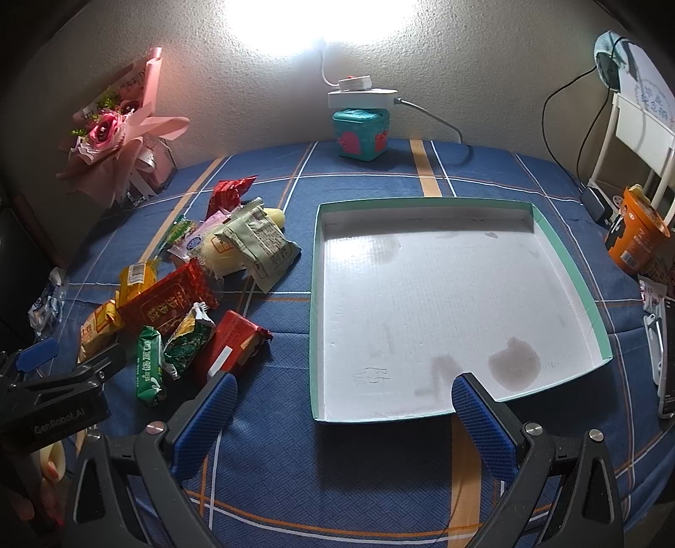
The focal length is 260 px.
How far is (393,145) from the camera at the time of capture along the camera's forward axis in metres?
0.44

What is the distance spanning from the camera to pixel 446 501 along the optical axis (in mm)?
139

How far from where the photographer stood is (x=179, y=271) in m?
0.24

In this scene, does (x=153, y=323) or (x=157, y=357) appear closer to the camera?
(x=157, y=357)

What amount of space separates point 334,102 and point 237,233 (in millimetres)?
310

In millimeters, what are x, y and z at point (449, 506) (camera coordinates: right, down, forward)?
(82, 159, 136)

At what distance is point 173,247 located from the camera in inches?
10.91

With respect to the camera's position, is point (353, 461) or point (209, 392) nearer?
point (209, 392)

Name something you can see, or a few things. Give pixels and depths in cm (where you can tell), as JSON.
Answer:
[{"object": "teal box", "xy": [358, 133], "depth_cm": 35.9}, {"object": "orange cup", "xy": [637, 236]}]

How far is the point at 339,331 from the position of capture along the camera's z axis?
0.23 metres

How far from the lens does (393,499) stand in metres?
0.15

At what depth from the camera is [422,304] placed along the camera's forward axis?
0.777 feet

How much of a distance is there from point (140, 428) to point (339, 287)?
0.869 feet

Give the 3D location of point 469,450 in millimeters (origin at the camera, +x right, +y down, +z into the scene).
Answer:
(100, 121, 160)

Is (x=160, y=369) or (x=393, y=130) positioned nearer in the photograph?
(x=160, y=369)

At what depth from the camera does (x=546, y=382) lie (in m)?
0.18

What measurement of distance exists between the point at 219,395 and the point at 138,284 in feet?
0.85

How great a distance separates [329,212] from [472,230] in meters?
0.18
